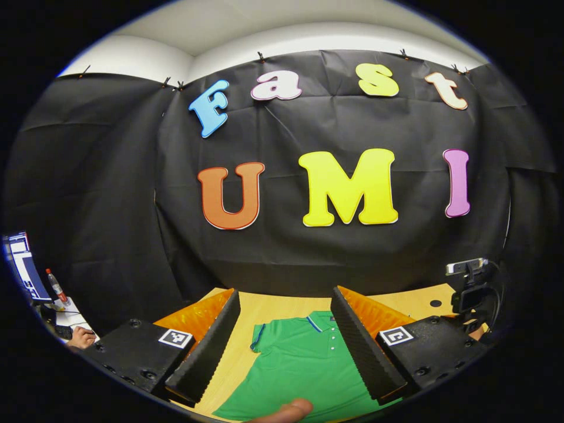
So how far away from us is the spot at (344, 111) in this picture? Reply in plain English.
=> Measured from the camera, the spot at (344, 111) is 560 millimeters away.
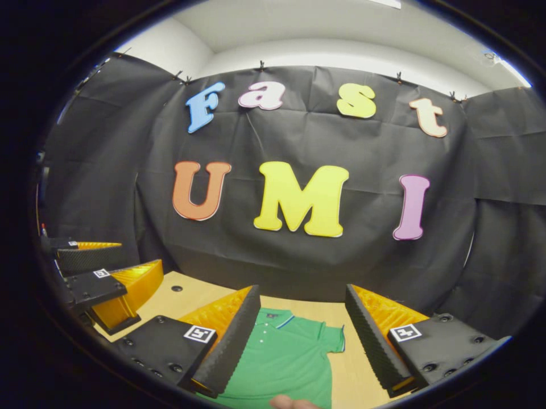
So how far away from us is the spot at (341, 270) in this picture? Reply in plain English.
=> Measured from the camera, the spot at (341, 270) is 659 millimeters away.
